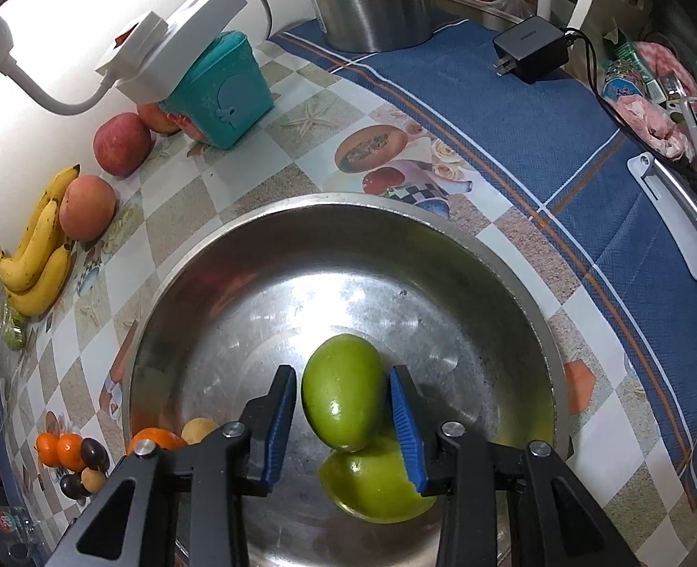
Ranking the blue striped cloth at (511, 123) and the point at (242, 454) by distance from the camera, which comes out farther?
It would be the blue striped cloth at (511, 123).
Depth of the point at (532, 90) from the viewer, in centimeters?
Roughly 18.6 cm.
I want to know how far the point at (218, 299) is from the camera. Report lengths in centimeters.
Looks like 16.6 cm.
